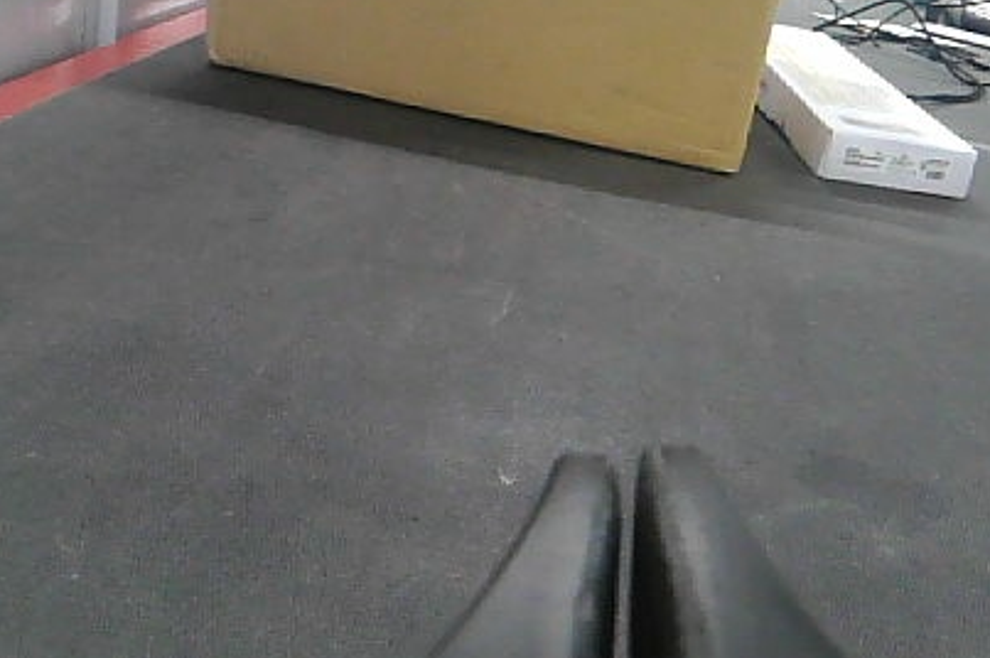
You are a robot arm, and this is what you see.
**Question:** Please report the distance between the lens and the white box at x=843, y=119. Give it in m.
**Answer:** about 1.092 metres

